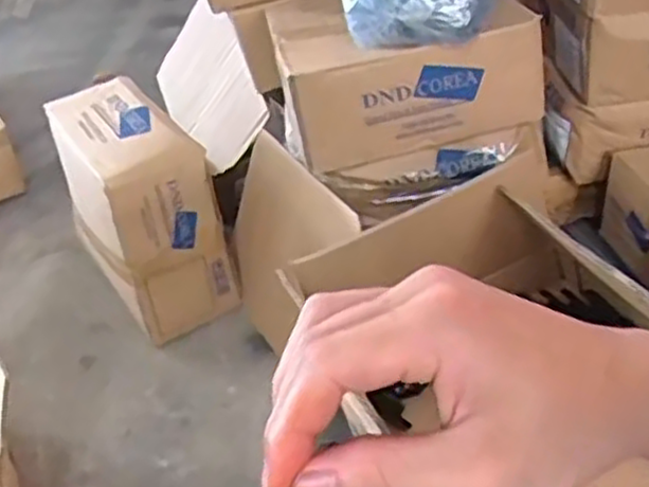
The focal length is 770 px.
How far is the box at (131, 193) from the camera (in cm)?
117.1
